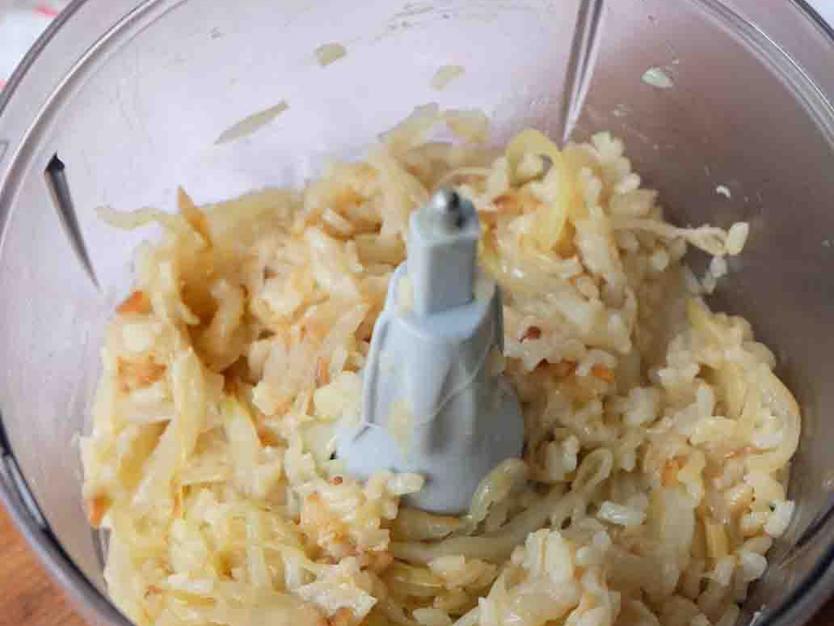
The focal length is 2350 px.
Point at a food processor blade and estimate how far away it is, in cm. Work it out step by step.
Location: (438, 367)
Endpoints: (427, 509), (449, 190)
Span in the image = √((449 − 427)² + (509 − 190)²) = 320 px
Physical span ≈ 6.3 cm
Depth = focal length × physical span / span in the image = 2350 × 6.3 / 320 = 46.3 cm
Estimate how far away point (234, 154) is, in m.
0.546
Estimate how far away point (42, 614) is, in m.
0.516
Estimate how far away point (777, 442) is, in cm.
48.8
